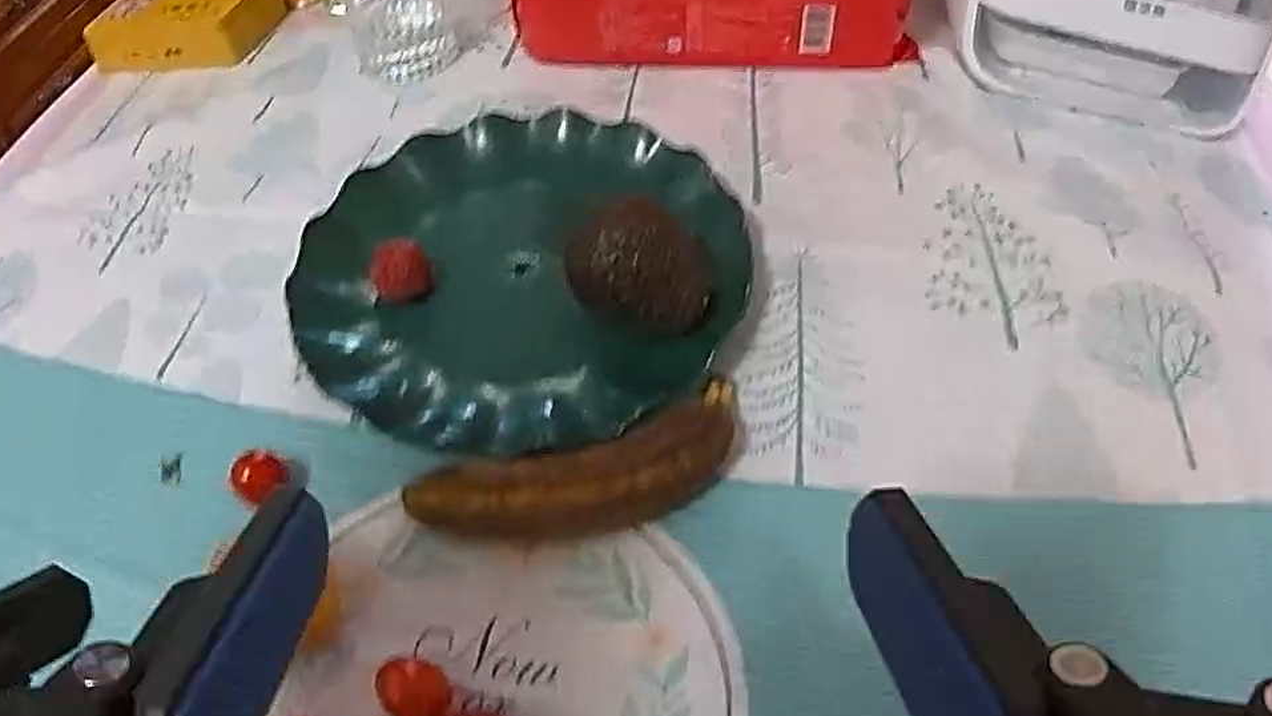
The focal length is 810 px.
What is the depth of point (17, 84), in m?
1.28
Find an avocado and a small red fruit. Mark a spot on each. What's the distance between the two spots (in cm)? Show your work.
Avocado: at (639, 265), depth ≈ 36.6 cm
Small red fruit: at (399, 272), depth ≈ 40.8 cm
Difference across the image ≈ 11.9 cm
Depth difference = 40.8 - 36.6 = 4.2 cm
Distance = sqrt(difference across the image^2 + depth difference^2) = sqrt(11.9^2 + 4.2^2) = 12.6 cm
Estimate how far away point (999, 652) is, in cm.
7.5
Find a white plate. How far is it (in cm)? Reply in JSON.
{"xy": [665, 642], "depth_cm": 29.3}
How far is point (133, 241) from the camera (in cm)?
48.3
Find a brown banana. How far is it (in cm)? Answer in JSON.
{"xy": [572, 482], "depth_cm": 31.0}
